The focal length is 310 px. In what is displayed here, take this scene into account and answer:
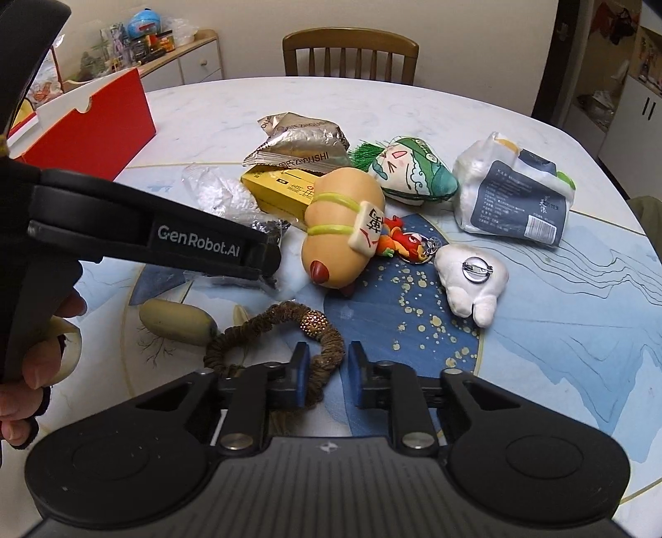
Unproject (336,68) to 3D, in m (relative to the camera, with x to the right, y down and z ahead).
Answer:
(0.034, -0.737, 0.918)

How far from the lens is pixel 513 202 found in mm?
213

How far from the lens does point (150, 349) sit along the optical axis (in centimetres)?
17.1

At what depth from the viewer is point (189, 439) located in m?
0.054

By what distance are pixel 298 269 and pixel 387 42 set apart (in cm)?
96.0

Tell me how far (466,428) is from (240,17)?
51.59 inches

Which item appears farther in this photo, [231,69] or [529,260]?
[231,69]

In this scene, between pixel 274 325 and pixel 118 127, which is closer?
pixel 274 325

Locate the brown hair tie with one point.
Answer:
(286, 333)

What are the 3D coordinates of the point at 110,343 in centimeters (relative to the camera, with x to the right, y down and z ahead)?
(-15.0, 4.6, 17.2)

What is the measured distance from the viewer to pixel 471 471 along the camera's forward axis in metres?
0.044

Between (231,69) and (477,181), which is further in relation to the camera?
(231,69)

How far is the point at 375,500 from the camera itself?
0.041 meters

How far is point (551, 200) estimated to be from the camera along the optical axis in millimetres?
212

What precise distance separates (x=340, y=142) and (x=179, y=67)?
87.9cm

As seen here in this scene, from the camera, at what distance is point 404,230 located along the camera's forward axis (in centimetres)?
23.3

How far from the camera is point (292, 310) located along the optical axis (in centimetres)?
17.8

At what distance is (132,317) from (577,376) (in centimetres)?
31.4
